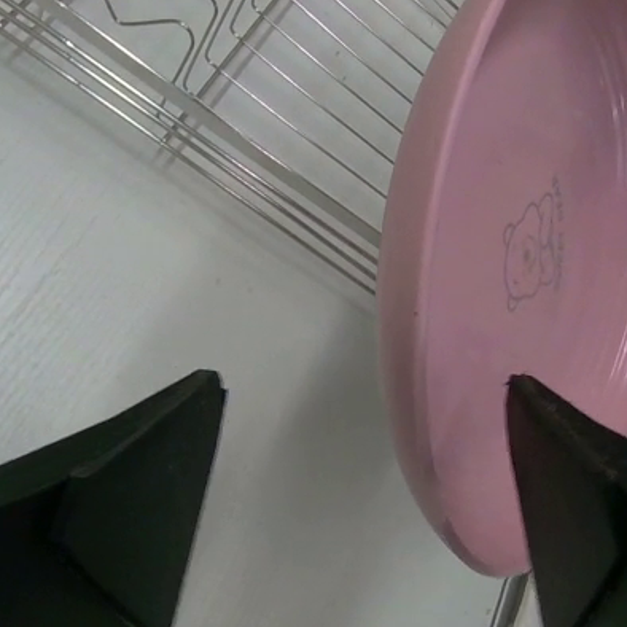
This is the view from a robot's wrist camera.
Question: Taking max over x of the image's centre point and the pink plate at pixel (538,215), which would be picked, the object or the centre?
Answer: The object

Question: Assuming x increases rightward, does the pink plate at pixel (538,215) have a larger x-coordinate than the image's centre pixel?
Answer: Yes

